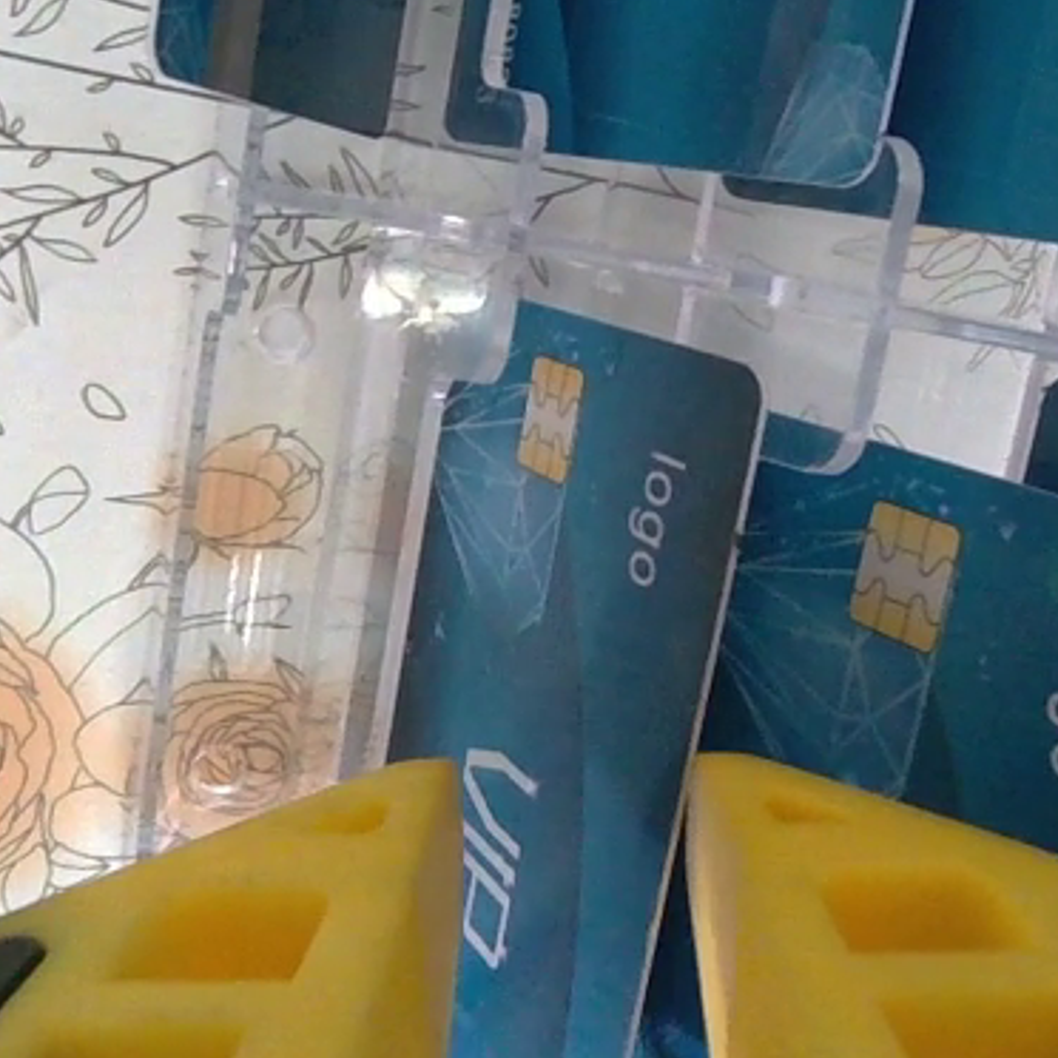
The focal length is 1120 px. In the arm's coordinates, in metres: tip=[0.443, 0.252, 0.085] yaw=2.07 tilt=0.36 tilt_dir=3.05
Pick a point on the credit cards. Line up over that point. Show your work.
Credit cards: at (598, 530)
Spot straight below the gripper: (547, 743)
Offset right in the picture ≈ 0.005 m
Offset up in the picture ≈ 0.020 m
Picture right, in the arm's axes = (cos(yaw), sin(yaw)) = (cos(2.07), sin(2.07)) = (-0.479, 0.878)
Picture up, in the arm's axes = (-sin(yaw), cos(yaw)) = (-0.878, -0.479)
Move = offset right · picture right + offset up · picture up = 0.005 · (-0.479, 0.878) + 0.020 · (-0.878, -0.479) = (-0.020, -0.005) m
Goal = tip + move = (0.443, 0.252) + (-0.020, -0.005) = (0.423, 0.247) m
Length of the move = √((-0.020)² + (-0.005)²) = 0.021 m
Already lined up (within 0.02 m)? 0.021 ≥ 0.02, so no
